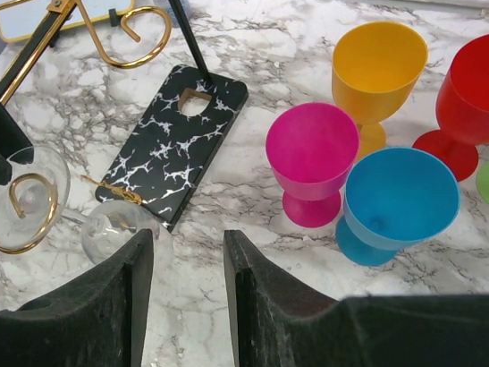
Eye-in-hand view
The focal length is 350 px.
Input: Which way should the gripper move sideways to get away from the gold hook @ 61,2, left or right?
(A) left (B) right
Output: B
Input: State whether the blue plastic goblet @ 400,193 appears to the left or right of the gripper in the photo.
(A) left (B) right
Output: B
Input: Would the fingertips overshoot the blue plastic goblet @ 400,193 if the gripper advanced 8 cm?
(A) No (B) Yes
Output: A
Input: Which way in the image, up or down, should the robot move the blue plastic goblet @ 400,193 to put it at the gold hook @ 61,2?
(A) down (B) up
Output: B
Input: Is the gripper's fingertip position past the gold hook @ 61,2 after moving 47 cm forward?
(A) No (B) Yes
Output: B
